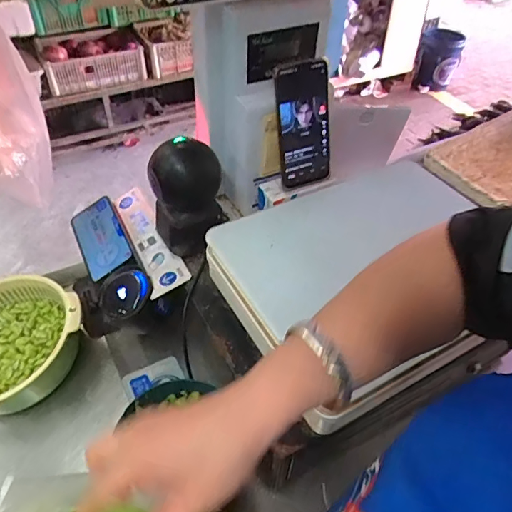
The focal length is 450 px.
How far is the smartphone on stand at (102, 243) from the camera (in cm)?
69.9
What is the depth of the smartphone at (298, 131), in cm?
59.2
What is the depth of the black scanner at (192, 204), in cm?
61.5
